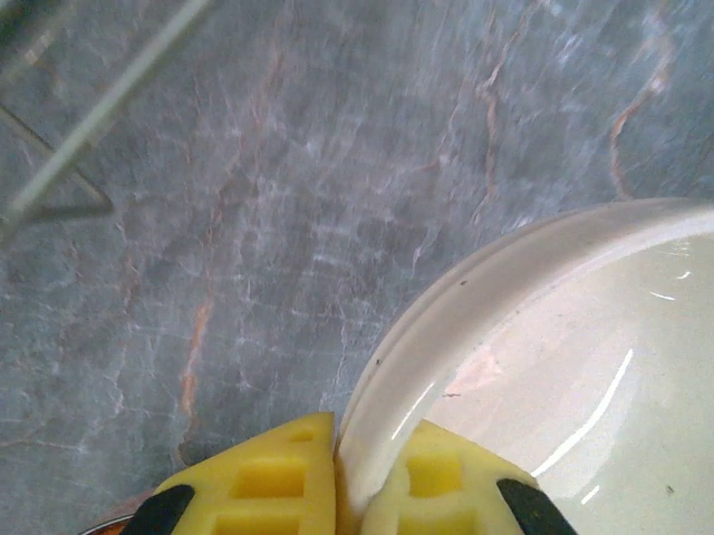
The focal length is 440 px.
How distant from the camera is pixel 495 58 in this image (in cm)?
19.1

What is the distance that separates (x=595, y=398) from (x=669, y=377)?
0.064 feet

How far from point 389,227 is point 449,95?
0.208ft

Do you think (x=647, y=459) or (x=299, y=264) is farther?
(x=299, y=264)

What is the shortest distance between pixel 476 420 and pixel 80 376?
173 mm

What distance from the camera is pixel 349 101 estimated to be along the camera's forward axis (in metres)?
0.188

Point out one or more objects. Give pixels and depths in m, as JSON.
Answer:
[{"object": "cream bowl", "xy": [581, 368], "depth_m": 0.116}]

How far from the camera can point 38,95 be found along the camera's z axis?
0.576 feet

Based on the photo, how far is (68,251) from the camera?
7.31 inches

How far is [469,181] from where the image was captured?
0.198 meters

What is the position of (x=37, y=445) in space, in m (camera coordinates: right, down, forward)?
(-0.142, 0.080, 0.196)

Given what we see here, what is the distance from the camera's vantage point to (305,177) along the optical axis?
0.191m

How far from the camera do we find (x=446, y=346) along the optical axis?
0.065 m

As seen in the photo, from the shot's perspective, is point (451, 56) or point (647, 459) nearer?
point (647, 459)

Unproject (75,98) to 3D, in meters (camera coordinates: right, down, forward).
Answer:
(-0.113, -0.069, 0.177)

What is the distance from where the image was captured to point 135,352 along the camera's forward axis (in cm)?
19.5

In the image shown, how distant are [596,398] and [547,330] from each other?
0.030 meters
